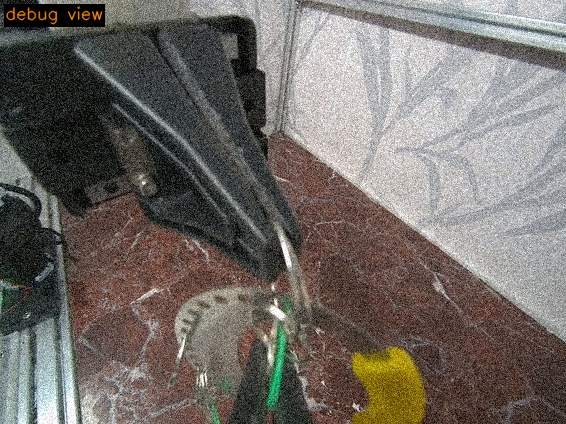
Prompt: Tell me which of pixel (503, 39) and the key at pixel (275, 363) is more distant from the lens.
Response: pixel (503, 39)

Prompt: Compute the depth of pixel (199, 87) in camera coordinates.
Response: around 68 millimeters

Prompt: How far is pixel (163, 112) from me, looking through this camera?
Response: around 60 millimeters

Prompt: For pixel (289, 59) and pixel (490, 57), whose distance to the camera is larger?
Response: pixel (289, 59)

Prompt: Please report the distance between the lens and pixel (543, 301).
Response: around 505 millimeters

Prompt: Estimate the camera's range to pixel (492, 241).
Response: around 542 millimeters

